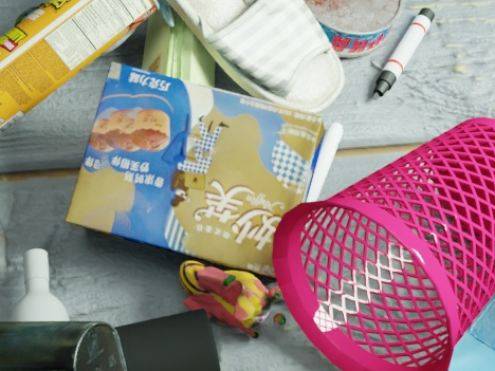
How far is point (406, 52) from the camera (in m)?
1.07
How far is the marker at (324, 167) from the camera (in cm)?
97.7
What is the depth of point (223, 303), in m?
0.84
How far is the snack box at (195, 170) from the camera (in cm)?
90.2
